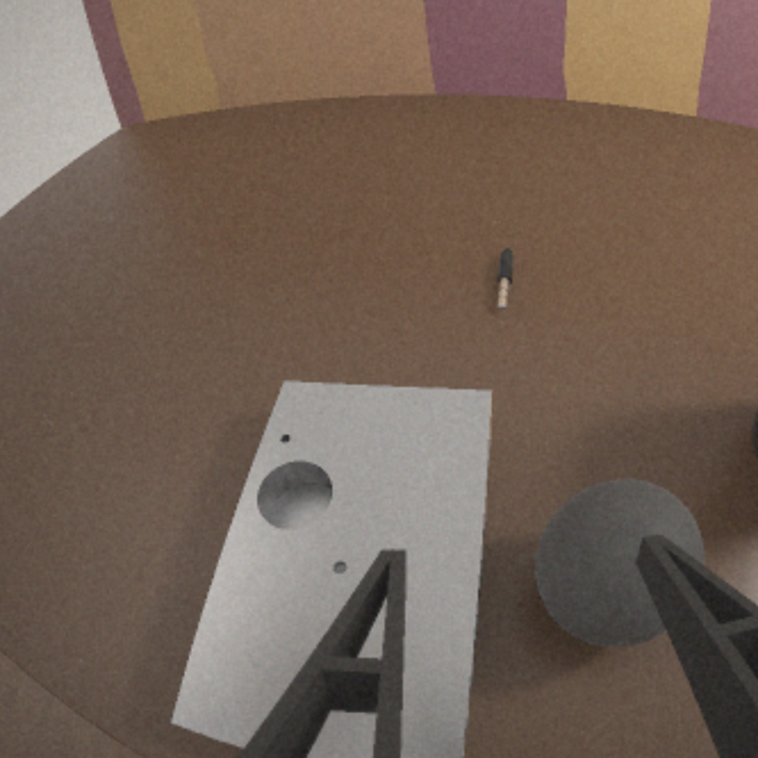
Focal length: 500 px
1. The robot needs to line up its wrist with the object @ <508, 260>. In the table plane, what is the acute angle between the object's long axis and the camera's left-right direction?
76 deg.
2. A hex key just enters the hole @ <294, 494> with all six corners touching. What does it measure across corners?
3.5 centimetres.
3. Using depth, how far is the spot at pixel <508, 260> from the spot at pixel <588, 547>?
24.0 centimetres.
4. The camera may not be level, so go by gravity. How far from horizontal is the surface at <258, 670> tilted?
0 deg.
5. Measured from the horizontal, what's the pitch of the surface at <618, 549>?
21 deg.
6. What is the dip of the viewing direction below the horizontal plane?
47 deg.
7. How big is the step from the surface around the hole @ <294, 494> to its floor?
2.0 centimetres.
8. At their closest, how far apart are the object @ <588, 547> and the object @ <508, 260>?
15.5 centimetres.
